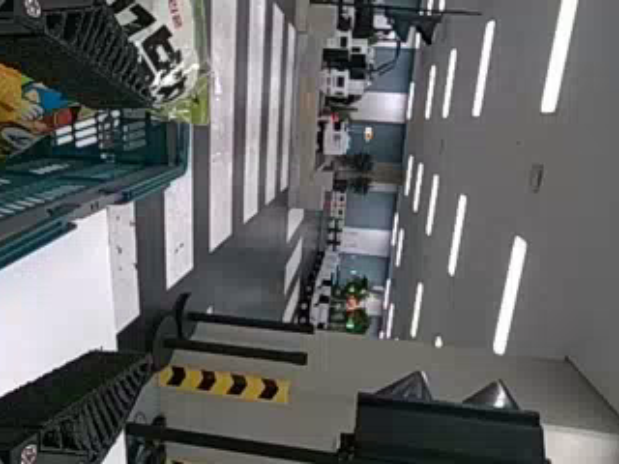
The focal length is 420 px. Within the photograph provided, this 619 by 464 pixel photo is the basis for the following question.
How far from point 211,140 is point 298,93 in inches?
153.29

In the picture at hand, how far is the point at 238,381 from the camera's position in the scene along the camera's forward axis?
248.6 centimetres

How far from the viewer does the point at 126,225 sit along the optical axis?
2.018 metres

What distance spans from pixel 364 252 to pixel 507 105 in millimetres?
10816

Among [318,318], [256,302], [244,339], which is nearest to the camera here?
[244,339]

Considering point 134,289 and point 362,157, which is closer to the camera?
point 134,289

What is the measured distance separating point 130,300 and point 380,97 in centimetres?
1344.4

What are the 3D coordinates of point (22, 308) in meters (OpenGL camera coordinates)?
(-0.303, -0.081, -0.438)

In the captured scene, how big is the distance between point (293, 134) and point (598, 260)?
186.22 inches

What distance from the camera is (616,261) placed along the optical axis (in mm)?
2564

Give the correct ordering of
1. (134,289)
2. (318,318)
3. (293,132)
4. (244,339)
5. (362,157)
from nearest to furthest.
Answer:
(134,289) < (244,339) < (293,132) < (318,318) < (362,157)

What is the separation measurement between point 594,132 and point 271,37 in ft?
10.558

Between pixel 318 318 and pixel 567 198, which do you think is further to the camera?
pixel 318 318

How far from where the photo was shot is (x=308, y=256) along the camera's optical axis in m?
10.759

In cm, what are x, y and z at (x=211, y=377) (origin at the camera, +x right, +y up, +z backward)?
(-58.4, -87.6, -250.8)

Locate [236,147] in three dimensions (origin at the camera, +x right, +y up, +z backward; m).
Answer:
(-0.634, 0.737, -3.666)

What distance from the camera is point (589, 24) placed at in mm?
3165

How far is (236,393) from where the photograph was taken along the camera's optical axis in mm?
2461

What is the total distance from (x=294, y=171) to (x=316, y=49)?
225.7 cm

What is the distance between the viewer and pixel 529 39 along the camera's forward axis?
4335 mm

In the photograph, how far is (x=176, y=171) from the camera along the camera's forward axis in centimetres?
41.6

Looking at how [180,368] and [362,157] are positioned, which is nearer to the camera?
[180,368]

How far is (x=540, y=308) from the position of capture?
11.403 feet
